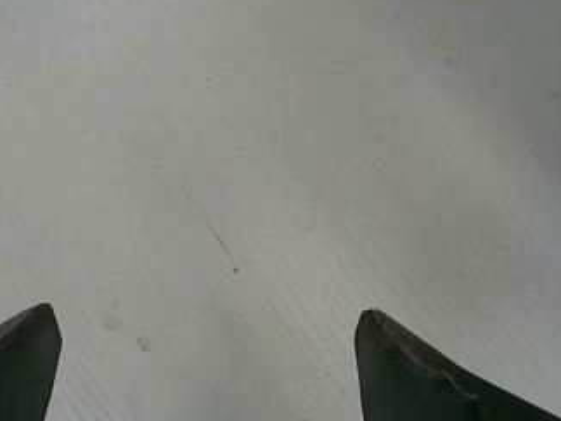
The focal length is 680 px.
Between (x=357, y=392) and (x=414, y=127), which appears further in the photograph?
(x=414, y=127)

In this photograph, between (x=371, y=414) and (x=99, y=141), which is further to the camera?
(x=99, y=141)

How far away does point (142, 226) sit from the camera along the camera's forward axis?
0.283 m

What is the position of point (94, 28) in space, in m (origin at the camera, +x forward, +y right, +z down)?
(0.304, -0.084, -0.081)

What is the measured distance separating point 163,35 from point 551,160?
0.579 ft

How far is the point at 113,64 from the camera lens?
11.80 inches

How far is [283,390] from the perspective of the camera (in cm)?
26.9

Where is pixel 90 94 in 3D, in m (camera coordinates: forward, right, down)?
(0.296, -0.084, -0.051)

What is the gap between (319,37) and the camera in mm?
306

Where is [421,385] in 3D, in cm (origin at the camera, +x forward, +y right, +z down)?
(10.3, 2.1, 2.7)

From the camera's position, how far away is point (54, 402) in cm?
26.4

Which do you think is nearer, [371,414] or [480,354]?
[371,414]

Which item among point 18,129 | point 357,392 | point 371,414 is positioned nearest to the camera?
point 371,414

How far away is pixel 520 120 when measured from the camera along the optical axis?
0.986 feet

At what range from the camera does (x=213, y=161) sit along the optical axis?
29.1 cm

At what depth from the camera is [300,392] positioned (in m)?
0.269

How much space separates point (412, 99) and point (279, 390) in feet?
0.448

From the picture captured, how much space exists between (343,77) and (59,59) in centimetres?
12.6

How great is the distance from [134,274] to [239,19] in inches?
4.83

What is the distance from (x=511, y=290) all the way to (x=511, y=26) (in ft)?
0.385

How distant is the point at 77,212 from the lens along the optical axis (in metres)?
0.283

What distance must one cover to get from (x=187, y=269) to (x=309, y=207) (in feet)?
0.187

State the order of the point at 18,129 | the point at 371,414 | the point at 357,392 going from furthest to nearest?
the point at 18,129
the point at 357,392
the point at 371,414
